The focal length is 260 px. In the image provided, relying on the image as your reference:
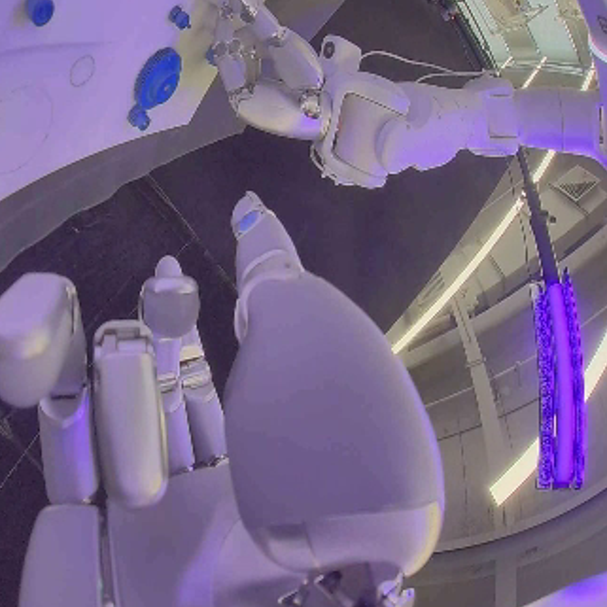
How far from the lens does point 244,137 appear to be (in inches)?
29.57

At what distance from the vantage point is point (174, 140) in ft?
1.214

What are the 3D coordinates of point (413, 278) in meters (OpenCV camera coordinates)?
(0.543, -0.097, 1.224)

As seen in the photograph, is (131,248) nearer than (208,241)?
Yes

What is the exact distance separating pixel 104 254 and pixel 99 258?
2.0 cm

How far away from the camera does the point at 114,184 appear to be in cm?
28.0

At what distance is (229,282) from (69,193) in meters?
0.715

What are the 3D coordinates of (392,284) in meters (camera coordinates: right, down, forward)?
(0.423, -0.072, 1.194)

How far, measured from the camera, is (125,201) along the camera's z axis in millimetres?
631

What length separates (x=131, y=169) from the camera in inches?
11.75

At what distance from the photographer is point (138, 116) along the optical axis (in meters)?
0.207

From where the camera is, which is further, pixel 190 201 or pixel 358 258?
pixel 358 258

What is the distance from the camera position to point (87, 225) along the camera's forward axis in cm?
52.3

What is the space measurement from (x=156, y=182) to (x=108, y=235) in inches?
8.69

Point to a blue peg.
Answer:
(38,6)

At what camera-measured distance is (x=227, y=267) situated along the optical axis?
902 millimetres

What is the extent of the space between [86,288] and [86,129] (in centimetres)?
54.7

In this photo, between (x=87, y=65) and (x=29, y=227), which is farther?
(x=29, y=227)
